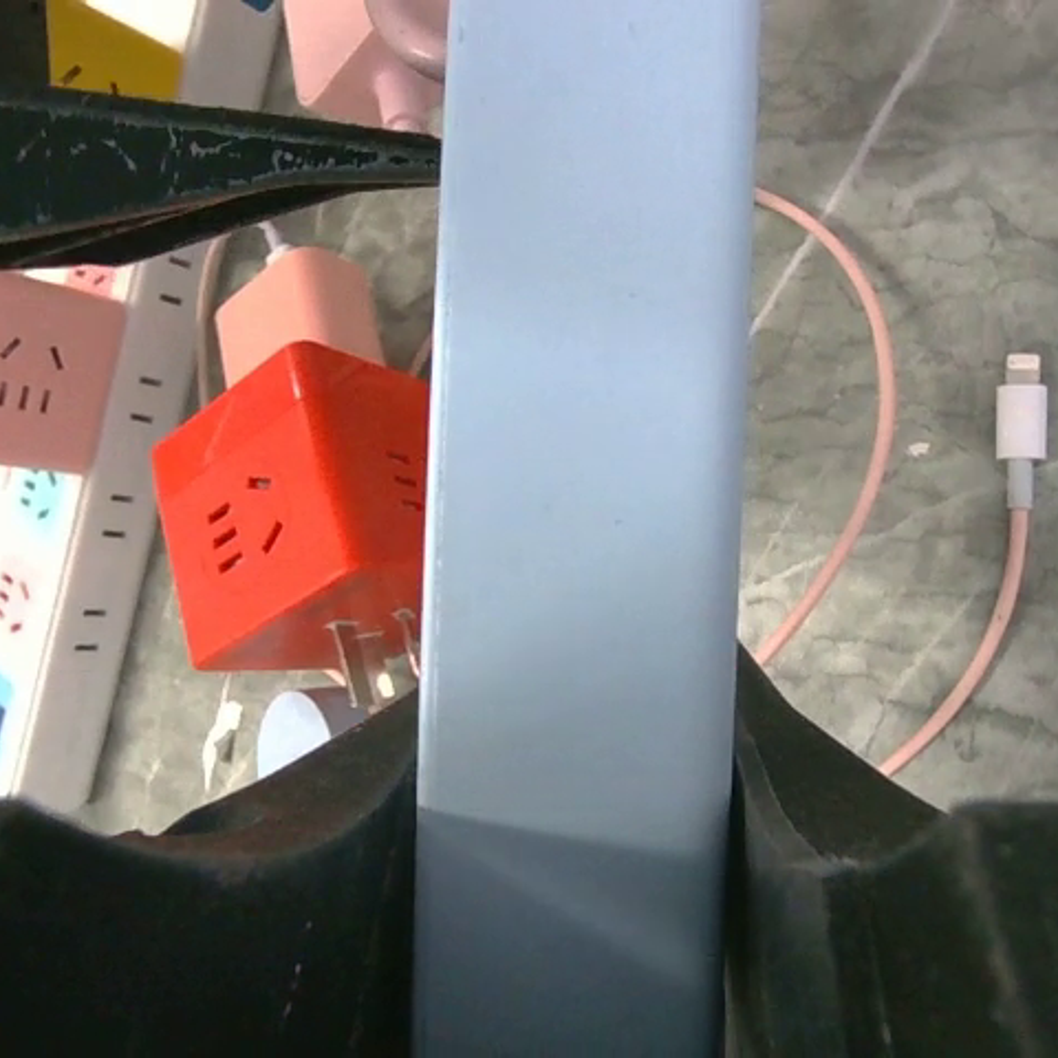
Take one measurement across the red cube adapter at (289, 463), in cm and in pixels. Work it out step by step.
Actual span: about 7.8 cm
Endpoints: (289, 344), (289, 668)
Span in pixels = 668 - 344 = 324 px
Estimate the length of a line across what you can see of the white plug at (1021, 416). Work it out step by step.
Actual span: about 3.0 cm
Endpoints: (1021, 353), (1021, 508)
Span in pixels = 508 - 353 = 155 px
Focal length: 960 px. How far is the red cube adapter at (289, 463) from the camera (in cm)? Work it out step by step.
Depth = focal length * actual span / span in pixels = 960 * 7.8 / 324 = 23.1 cm
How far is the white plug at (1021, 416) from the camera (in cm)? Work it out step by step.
Depth = focal length * actual span / span in pixels = 960 * 3.0 / 155 = 18.6 cm
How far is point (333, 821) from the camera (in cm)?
7.4
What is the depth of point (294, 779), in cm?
8.5
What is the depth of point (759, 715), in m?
0.10
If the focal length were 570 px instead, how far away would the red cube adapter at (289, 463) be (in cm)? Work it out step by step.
Depth = focal length * actual span / span in pixels = 570 * 7.8 / 324 = 13.7 cm
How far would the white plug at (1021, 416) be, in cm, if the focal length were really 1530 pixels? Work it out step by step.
Depth = focal length * actual span / span in pixels = 1530 * 3.0 / 155 = 29.6 cm
